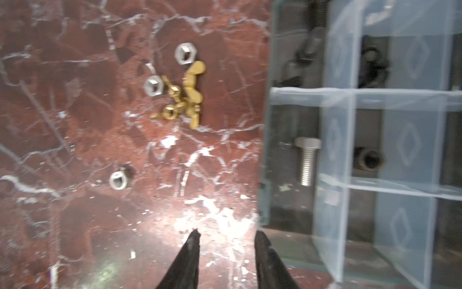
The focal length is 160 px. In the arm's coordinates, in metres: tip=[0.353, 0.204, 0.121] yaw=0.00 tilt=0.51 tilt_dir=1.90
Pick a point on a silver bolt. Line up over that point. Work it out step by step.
Silver bolt: pixel (308, 143)
Spot straight below the gripper: (239, 189)
Offset right in the picture ≈ 0.073 m
Offset up in the picture ≈ 0.053 m
Picture right, in the arm's axes = (cos(yaw), sin(yaw)) = (cos(0.00), sin(0.00)) = (1.000, 0.000)
Picture up, in the arm's axes = (-sin(yaw), cos(yaw)) = (0.000, 1.000)
Move = offset right × picture right + offset up × picture up = 0.073 × (1.000, 0.000) + 0.053 × (0.000, 1.000) = (0.073, 0.053) m
New position = tip + move = (0.353, 0.204) + (0.073, 0.053) = (0.426, 0.257) m
Length of the move = √(0.073² + 0.053²) = 0.090 m
Lined up already (within 0.02 m)? 0.090 ≥ 0.02, so no
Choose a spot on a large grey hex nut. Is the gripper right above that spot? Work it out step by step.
Large grey hex nut: pixel (185, 51)
Spot straight below the gripper: (239, 189)
Offset right in the picture ≈ -0.067 m
Offset up in the picture ≈ 0.162 m
Picture right, in the arm's axes = (cos(yaw), sin(yaw)) = (cos(0.00), sin(0.00)) = (1.000, 0.000)
Picture up, in the arm's axes = (-sin(yaw), cos(yaw)) = (0.000, 1.000)
Move = offset right × picture right + offset up × picture up = -0.067 × (1.000, 0.000) + 0.162 × (0.000, 1.000) = (-0.067, 0.162) m
New position = tip + move = (0.353, 0.204) + (-0.067, 0.162) = (0.286, 0.366) m
Length of the move = √((-0.067)² + 0.162²) = 0.175 m
Lined up (within 0.02 m)? 0.175 ≥ 0.02, so no
